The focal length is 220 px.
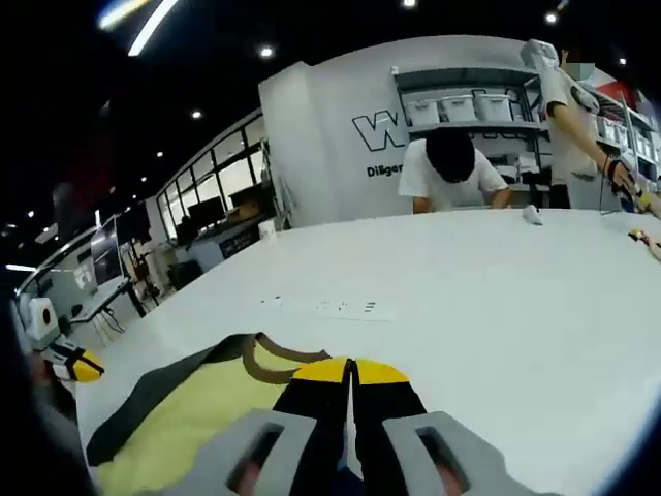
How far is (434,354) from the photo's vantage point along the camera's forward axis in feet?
0.663

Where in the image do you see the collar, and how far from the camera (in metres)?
[270,365], 0.227 metres

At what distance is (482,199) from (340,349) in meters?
0.909

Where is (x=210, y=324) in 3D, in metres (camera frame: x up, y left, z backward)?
(-0.124, 0.237, -0.328)

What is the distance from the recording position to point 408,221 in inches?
26.04

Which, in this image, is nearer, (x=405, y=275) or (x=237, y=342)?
(x=237, y=342)

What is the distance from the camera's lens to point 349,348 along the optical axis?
0.788 feet

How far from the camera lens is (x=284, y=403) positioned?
2.57 inches

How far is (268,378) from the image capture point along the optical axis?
207mm

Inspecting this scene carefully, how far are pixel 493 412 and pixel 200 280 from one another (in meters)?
0.695

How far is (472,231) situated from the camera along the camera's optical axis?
49.1 centimetres

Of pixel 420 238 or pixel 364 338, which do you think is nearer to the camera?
pixel 364 338

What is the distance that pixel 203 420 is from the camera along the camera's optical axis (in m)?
0.144

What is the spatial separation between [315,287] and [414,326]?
0.653ft

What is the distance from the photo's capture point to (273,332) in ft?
0.957

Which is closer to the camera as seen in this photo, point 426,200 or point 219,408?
point 219,408

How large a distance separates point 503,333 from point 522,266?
0.189 metres

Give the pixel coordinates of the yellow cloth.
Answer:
(195, 423)

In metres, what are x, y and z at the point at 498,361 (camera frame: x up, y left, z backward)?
(-0.109, -0.163, -0.164)
